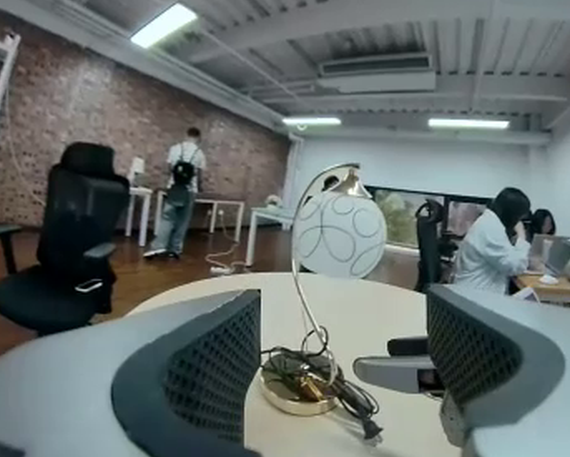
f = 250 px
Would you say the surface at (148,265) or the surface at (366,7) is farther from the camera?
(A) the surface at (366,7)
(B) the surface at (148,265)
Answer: B
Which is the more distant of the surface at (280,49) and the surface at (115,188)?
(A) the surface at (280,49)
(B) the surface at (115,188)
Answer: A
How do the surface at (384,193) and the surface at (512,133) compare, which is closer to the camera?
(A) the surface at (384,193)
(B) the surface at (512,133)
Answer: B
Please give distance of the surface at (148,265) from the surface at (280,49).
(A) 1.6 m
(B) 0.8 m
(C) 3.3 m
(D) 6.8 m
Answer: C
